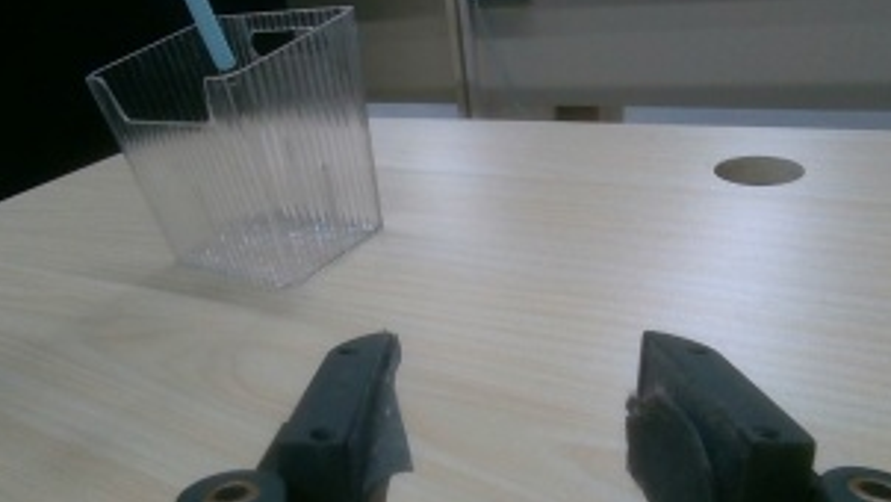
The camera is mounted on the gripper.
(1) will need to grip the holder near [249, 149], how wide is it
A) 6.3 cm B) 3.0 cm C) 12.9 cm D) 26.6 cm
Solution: C
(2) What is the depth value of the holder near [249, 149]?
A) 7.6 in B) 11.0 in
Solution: B
